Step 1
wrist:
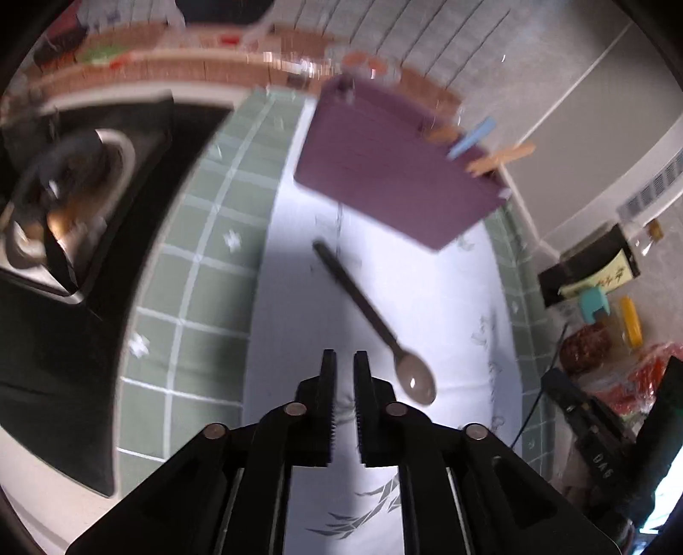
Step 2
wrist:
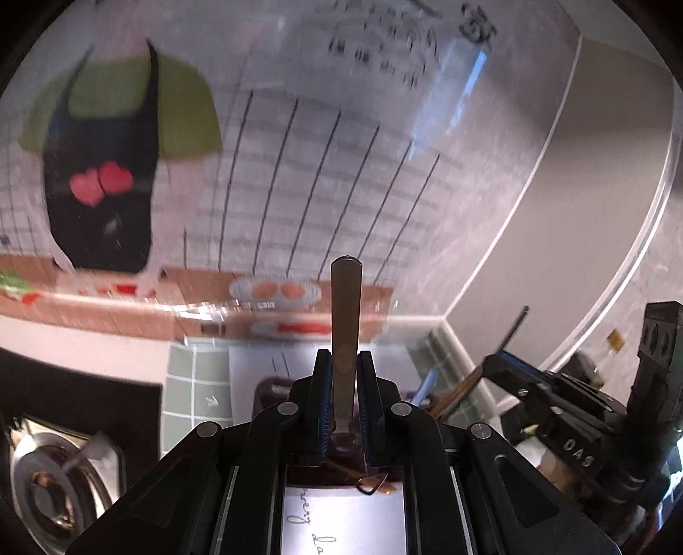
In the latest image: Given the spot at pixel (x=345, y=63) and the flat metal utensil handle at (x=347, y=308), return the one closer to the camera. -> flat metal utensil handle at (x=347, y=308)
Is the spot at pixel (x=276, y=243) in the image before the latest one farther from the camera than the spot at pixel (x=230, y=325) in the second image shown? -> Nope
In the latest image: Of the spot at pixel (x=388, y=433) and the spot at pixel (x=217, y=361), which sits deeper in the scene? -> spot at pixel (x=217, y=361)
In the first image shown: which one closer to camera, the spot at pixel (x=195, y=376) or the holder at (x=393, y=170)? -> spot at pixel (x=195, y=376)
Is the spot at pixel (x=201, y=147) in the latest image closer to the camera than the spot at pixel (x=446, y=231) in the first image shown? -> Yep
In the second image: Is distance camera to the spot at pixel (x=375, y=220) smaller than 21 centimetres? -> Nope
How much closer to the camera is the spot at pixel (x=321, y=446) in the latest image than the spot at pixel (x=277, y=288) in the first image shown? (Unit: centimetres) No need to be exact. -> 12
